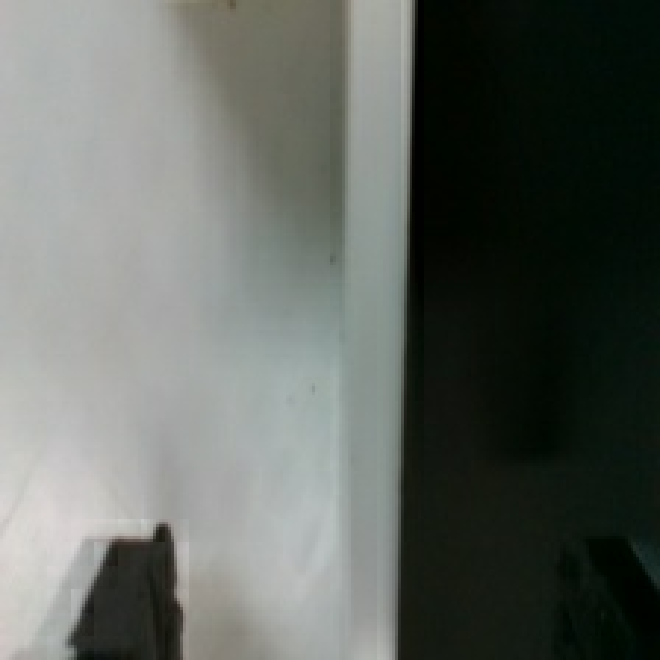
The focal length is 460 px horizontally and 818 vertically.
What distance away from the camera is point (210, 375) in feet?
0.29

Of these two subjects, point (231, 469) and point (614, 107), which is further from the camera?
point (231, 469)

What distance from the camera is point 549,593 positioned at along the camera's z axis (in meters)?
0.09

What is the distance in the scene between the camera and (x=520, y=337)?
0.08 metres

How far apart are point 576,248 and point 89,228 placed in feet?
0.27

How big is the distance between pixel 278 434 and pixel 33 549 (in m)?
0.05

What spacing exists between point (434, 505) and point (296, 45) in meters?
0.05

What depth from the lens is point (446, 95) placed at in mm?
71

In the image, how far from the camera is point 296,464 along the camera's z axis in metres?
0.09

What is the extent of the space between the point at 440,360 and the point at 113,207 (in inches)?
2.31

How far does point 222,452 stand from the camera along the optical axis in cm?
9.2

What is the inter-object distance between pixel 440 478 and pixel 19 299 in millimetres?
78

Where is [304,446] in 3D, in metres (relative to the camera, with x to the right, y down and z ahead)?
(-0.006, 0.014, 0.092)

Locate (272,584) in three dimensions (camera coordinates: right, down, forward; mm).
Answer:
(-13, 31, 99)

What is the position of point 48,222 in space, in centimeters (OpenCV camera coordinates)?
(-5.0, -1.0, 8.2)

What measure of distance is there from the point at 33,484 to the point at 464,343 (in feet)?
0.28

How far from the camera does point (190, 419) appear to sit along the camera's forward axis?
9.0 cm

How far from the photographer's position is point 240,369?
0.09 m

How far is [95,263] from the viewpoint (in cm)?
8.4
